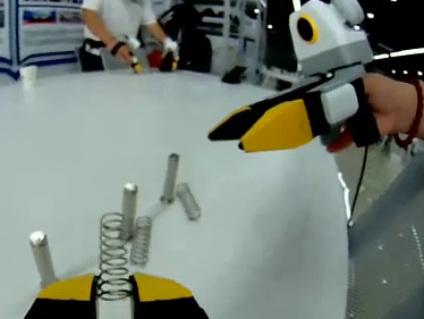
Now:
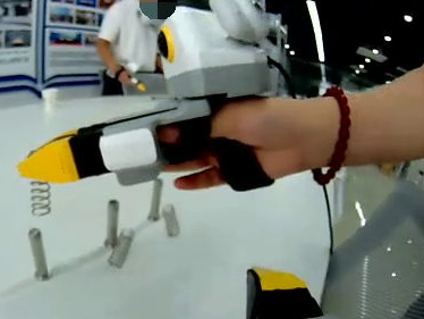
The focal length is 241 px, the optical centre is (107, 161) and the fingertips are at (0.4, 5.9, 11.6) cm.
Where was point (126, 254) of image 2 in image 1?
[148, 247]
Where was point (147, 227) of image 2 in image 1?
[163, 212]
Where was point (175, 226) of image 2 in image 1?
[194, 207]
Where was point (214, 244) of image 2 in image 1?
[239, 225]
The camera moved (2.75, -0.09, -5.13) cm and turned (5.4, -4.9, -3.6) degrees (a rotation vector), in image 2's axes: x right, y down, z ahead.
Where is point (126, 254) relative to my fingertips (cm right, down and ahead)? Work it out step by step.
Match in image 1: (148, 247)
Lens distortion: small
Corrected for the turn = (148, 247) rotated by (-5.4, 4.9, 3.6) degrees = (165, 279)
Disparity in x = 165 - 126 = 39 px
Pixels from centre = 165 - 107 = 58 px
Depth = (focal length · move right - pixels from centre · move ahead) / disparity = (241 · 2.75 - 58 · (-5.13)) / 39 = (662.75 - (-297.54)) / 39 = 960.29 / 39 = 24.6 cm
Right of the camera ≈ 2.1 cm
Down from the camera ≈ 10.1 cm
From the fingertips = (right, down, depth) - fingertips = (2.1, 10.1, 24.6) - (0.4, 5.9, 11.6) = (1.7, 4.2, 13.0) cm
Between the fingers? no
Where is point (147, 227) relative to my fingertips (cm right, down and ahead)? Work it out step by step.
Match in image 1: (163, 212)
Lens distortion: small
Corrected for the turn = (163, 212) rotated by (-5.4, 4.9, 3.6) degrees = (183, 242)
Disparity in x = 183 - 147 = 36 px
Pixels from centre = 183 - 107 = 76 px
Depth = (focal length · move right - pixels from centre · move ahead) / disparity = (241 · 2.75 - 76 · (-5.13)) / 36 = (662.75 - (-389.88)) / 36 = 1052.63 / 36 = 29.2 cm
Right of the camera ≈ 5.1 cm
Down from the camera ≈ 8.3 cm
From the fingertips = (right, down, depth) - fingertips = (5.1, 8.3, 29.2) - (0.4, 5.9, 11.6) = (4.7, 2.4, 17.6) cm
Between the fingers? no
